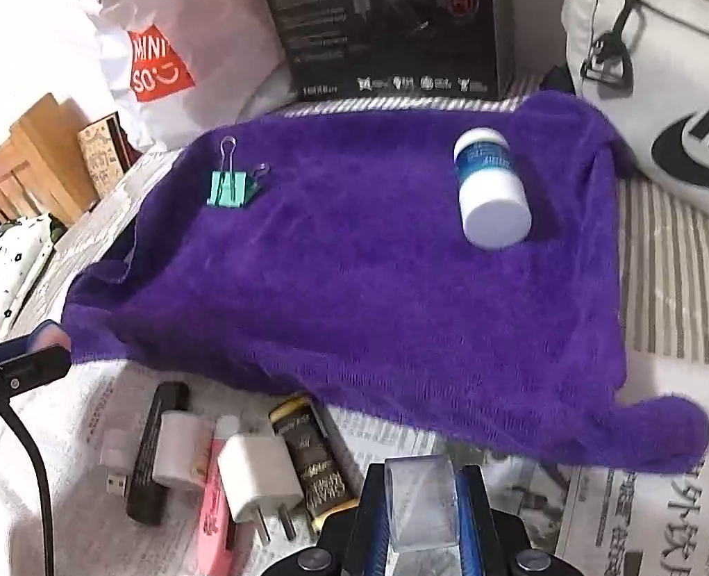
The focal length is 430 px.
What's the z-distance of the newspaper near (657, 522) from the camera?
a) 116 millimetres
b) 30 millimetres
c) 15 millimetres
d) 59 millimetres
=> a
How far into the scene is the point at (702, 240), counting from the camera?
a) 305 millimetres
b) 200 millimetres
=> b
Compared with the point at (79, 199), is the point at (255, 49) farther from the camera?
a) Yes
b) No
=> b
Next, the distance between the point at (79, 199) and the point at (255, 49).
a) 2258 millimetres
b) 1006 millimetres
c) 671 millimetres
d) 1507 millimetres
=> c
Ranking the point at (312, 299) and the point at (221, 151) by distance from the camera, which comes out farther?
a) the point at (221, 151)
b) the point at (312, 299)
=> a
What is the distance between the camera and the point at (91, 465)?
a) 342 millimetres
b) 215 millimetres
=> b
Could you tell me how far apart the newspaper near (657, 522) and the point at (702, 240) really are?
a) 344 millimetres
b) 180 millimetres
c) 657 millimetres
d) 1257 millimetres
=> b
